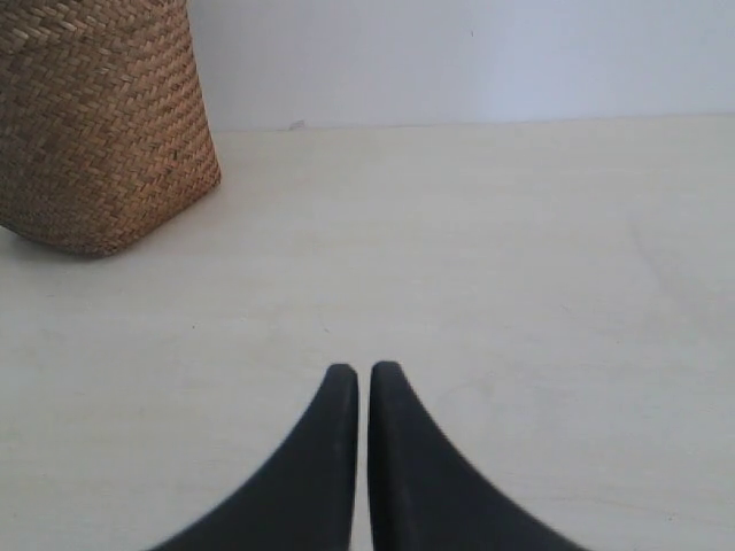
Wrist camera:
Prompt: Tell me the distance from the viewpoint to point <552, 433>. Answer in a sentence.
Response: Looking through the camera, point <552, 433> is about 313 millimetres away.

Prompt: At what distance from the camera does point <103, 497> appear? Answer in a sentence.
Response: Point <103, 497> has a depth from the camera of 310 millimetres.

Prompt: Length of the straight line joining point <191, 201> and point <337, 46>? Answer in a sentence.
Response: The real-world distance between point <191, 201> and point <337, 46> is approximately 244 millimetres.

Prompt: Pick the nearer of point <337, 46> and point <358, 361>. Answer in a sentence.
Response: When point <337, 46> and point <358, 361> are compared by distance to the camera, the closer is point <358, 361>.

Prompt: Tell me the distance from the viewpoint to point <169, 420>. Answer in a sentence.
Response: The depth of point <169, 420> is 349 millimetres.

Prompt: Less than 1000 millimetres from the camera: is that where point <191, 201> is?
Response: Yes.

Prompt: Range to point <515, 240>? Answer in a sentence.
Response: The distance between the lens and point <515, 240> is 469 millimetres.

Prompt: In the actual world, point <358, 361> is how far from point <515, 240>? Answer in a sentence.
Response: The estimated distance from point <515, 240> to point <358, 361> is 179 millimetres.

